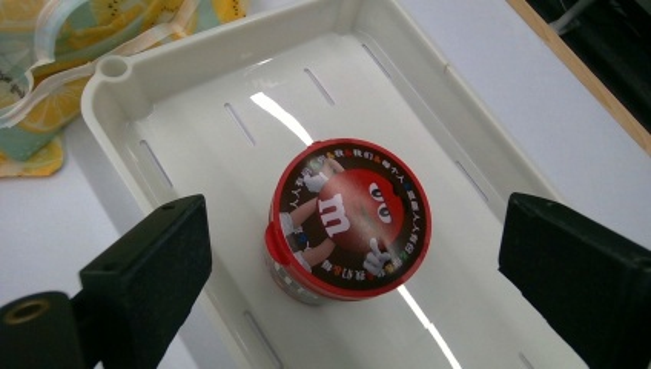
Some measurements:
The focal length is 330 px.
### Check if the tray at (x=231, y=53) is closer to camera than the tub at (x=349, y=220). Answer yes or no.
No

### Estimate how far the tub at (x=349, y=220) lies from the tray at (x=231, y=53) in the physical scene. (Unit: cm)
14.6

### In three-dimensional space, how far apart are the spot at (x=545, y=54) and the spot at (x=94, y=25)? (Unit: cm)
35.8

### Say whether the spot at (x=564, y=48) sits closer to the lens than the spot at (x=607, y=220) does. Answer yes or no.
No

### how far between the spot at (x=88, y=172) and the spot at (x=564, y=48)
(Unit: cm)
43.7

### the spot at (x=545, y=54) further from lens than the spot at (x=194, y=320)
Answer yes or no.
Yes

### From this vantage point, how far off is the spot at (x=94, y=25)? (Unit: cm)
16.6

